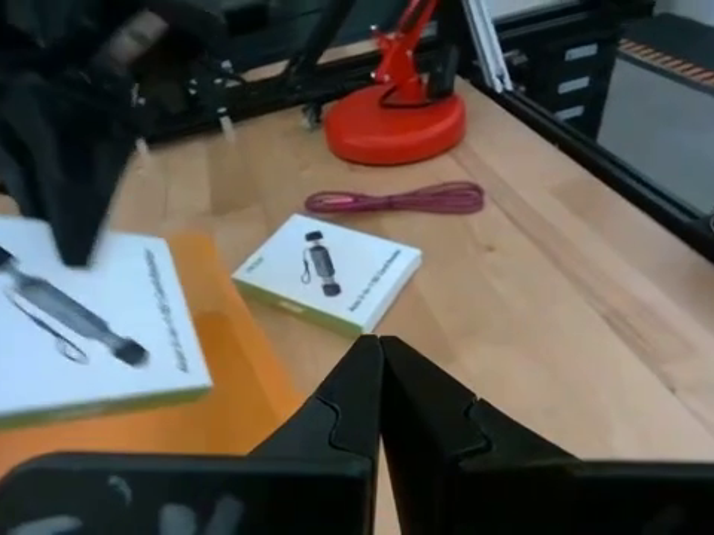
Along the viewing direction, how far away is the point at [140, 165], in cm? No need to be exact. Tell me briefly.
Depth: 56 centimetres.

quick q: the point at [283, 112] under 100 centimetres from the cam? Yes or no?
yes

camera-to-point at [359, 143] minus camera-to-point at [43, 366], in cm? No need to be exact. Tell me briefly.
by 31 centimetres

How far is the point at [140, 165] located from the point at [433, 262], in cm? No need to be exact. Answer in a sentence.
It comes to 38 centimetres.

What's the distance to the point at [433, 262] from the camera position, in cm? No need to be exact. Tell me briefly.
Roughly 37 centimetres from the viewpoint.

The point at [353, 415] from the point at [283, 112], distance, in cm? No need to be exact. Answer in a sentence.
My estimate is 60 centimetres.

